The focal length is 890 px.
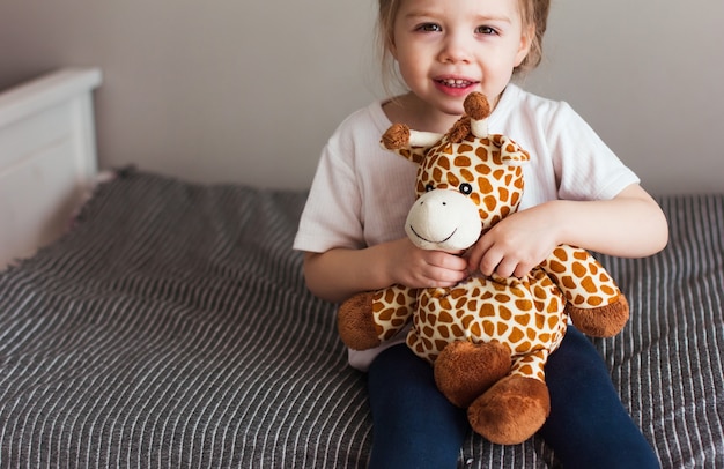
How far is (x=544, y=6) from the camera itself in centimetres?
113

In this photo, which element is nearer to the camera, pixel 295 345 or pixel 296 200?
pixel 295 345

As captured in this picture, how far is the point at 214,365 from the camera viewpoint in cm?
120

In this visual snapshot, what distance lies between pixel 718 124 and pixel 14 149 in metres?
1.36

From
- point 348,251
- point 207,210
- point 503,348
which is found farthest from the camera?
point 207,210

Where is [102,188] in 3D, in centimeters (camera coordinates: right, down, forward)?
(-53, -9, 182)

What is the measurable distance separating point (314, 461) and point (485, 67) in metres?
0.50

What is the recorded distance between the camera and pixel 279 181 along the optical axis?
1.95 metres

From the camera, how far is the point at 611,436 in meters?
0.92

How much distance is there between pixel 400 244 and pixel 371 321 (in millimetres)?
100

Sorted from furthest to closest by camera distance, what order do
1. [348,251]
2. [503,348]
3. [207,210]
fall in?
[207,210] > [348,251] > [503,348]

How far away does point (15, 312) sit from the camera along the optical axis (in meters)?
1.33

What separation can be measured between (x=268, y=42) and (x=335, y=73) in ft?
0.51

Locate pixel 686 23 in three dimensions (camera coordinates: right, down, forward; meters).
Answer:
(0.60, -0.39, 1.63)

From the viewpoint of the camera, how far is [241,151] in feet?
6.40

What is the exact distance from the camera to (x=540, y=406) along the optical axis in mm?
900

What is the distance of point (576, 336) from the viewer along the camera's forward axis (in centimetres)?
109

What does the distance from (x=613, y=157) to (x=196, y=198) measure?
95 cm

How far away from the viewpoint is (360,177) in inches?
45.5

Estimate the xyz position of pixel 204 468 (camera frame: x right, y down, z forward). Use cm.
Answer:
(-18, 27, 102)

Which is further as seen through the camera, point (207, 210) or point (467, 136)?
point (207, 210)

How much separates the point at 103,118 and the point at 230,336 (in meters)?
0.90

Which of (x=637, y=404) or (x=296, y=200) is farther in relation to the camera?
(x=296, y=200)
